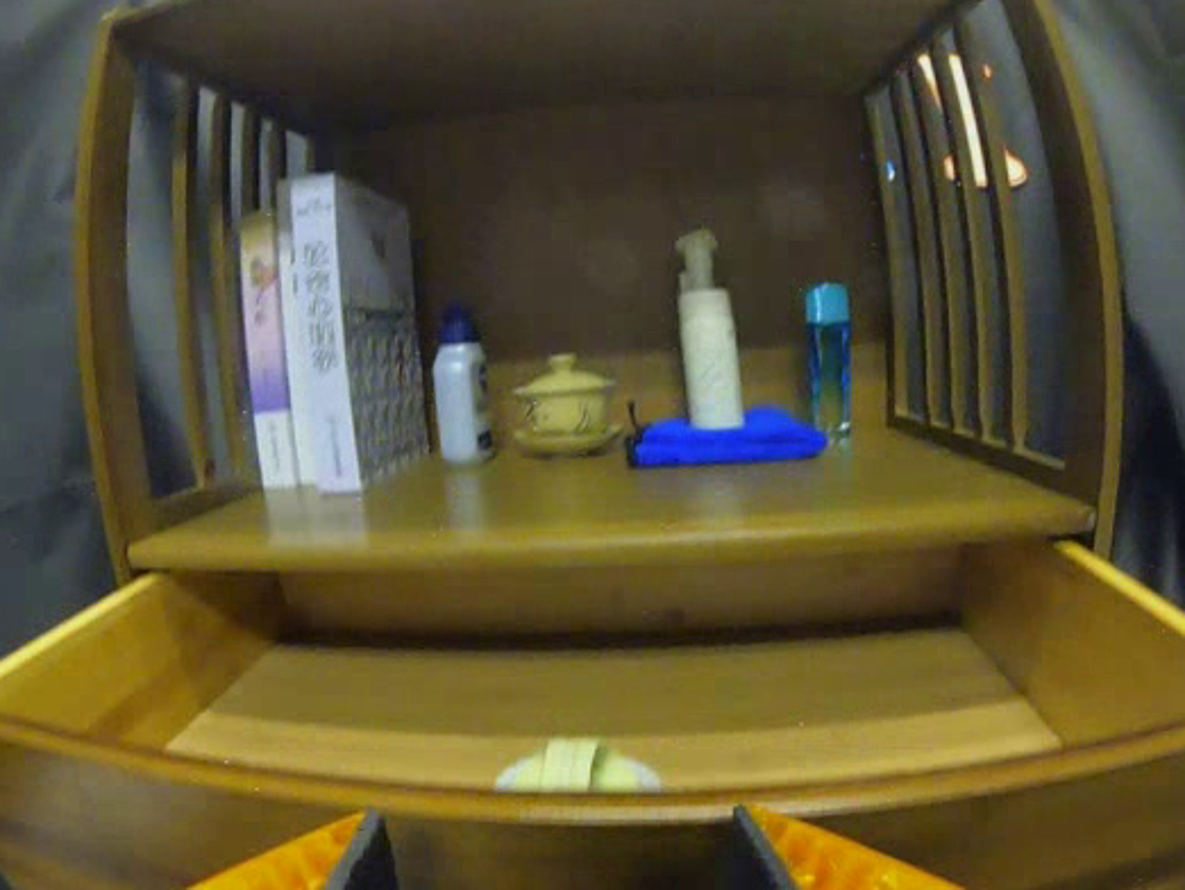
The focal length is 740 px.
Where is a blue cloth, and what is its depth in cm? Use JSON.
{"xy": [770, 439], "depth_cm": 50.5}
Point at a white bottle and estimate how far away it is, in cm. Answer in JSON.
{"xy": [700, 303], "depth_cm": 56.4}
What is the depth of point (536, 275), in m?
0.650
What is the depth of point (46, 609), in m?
0.804
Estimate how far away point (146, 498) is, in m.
0.396
